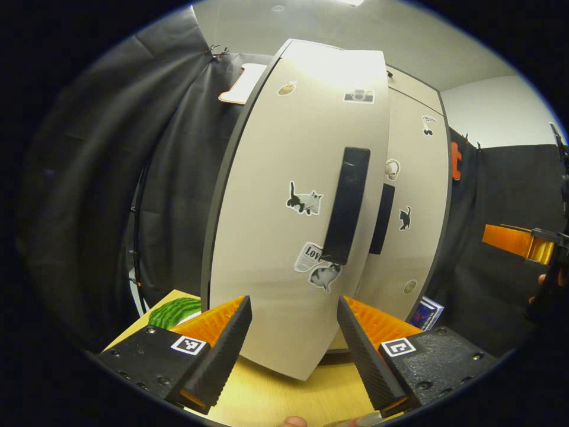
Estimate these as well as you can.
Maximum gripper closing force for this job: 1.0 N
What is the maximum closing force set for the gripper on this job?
The maximum closing force is set to 1.0 N.
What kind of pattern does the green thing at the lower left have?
It has dark and light green stripes, like a watermelon rind.
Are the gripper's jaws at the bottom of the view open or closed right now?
They are open.
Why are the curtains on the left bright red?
They're black, not red.
Let me know the depth of the spot @ column 425, row 312. (Unit: cm) Answer in JSON.
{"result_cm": 33.1}
What's the depth to the spot at column 212, row 175, in cm? Answer in JSON.
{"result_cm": 65.4}
